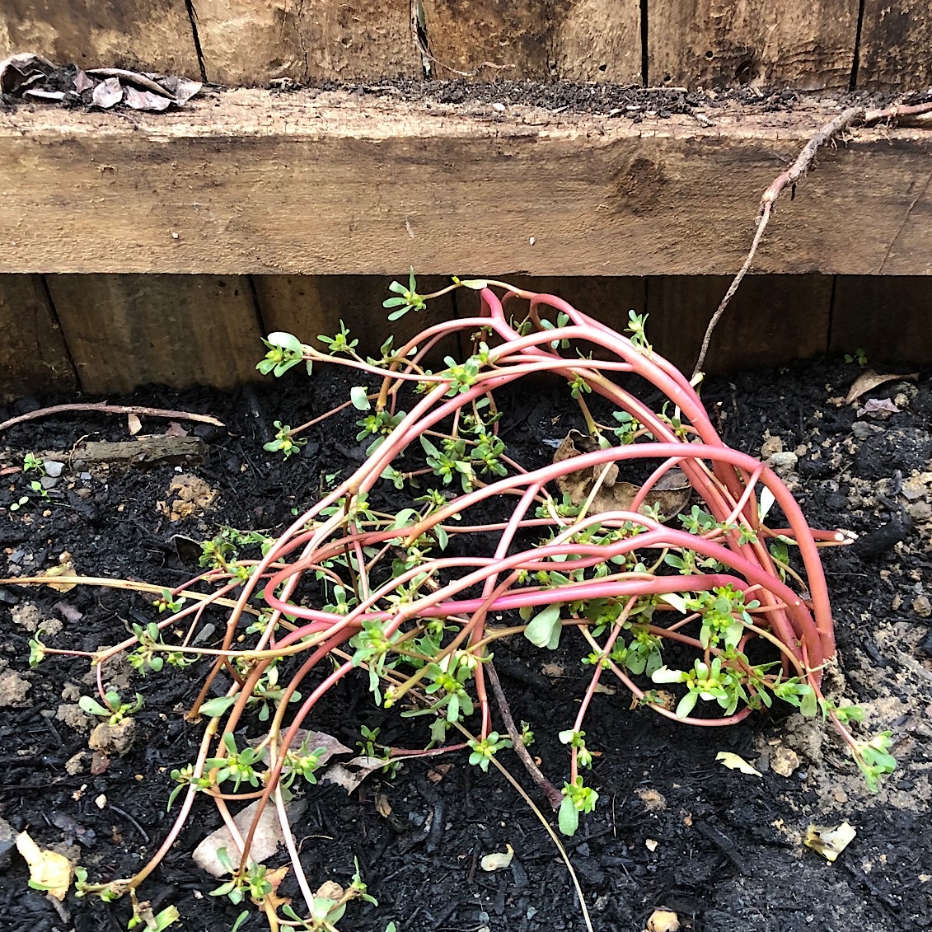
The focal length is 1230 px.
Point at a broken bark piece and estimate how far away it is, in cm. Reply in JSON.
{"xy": [134, 451], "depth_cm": 54.8}
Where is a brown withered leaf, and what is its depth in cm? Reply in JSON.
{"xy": [617, 488], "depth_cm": 51.1}
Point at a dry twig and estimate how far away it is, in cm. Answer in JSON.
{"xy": [60, 409], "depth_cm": 56.4}
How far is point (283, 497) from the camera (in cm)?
53.5
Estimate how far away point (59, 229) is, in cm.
49.2
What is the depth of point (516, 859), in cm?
42.6
